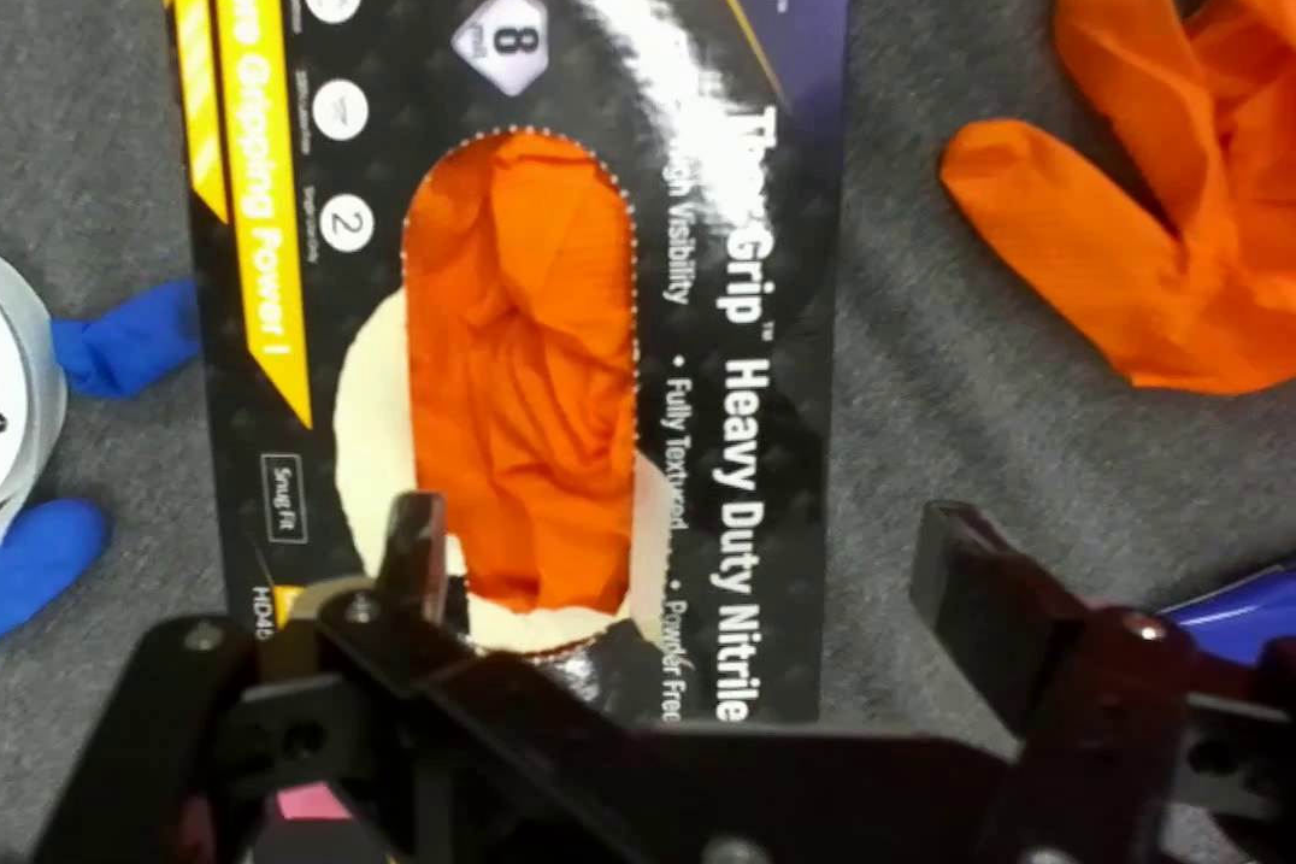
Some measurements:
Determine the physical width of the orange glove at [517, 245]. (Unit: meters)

0.044 m.

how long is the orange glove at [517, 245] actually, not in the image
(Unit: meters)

0.095 m.

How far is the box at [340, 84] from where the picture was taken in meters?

0.165 m.

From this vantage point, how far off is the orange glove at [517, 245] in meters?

0.167 m.

